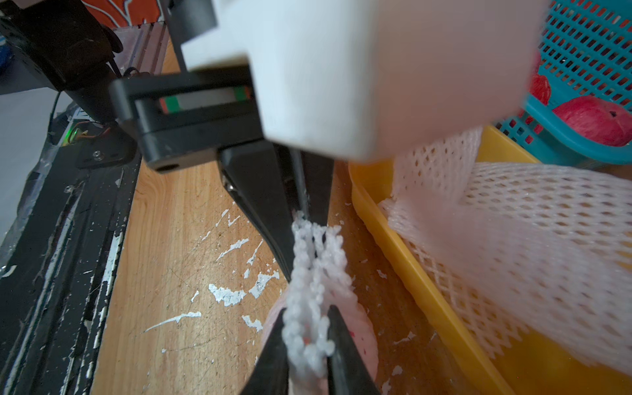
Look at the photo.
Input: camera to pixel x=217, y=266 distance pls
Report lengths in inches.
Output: 9.2
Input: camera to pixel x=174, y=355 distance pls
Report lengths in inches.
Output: 7.7
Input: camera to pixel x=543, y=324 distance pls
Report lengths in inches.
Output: 4.7
